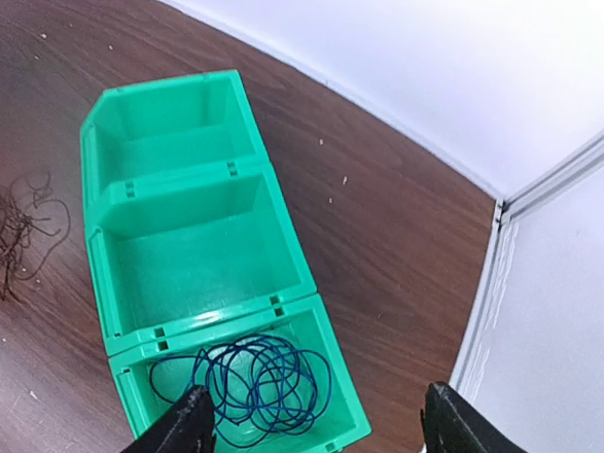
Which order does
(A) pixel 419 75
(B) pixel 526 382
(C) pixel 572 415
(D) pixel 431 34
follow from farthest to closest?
1. (A) pixel 419 75
2. (D) pixel 431 34
3. (B) pixel 526 382
4. (C) pixel 572 415

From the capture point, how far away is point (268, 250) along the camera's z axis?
1.116ft

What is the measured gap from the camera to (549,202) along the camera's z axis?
0.419 metres

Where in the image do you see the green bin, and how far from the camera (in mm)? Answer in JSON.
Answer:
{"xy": [164, 86], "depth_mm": 310}

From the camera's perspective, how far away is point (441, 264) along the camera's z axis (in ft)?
1.331

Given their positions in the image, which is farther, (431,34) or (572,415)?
(431,34)

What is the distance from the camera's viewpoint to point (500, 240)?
46.0 cm

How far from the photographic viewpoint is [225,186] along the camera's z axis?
29.5cm

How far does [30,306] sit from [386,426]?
1.238 feet

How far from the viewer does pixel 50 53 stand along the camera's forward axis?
38.1 cm

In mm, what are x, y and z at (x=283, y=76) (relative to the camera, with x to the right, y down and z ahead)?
(-27, -210, 460)

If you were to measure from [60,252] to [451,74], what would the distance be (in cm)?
50.4

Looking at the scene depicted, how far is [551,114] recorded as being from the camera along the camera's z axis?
35.7 cm

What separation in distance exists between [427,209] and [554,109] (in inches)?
8.73

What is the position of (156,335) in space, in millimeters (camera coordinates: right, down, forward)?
(-103, 77, 225)

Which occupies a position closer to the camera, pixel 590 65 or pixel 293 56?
pixel 590 65

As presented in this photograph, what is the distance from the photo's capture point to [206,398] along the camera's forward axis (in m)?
0.087

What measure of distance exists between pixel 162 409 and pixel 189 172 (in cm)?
21.0
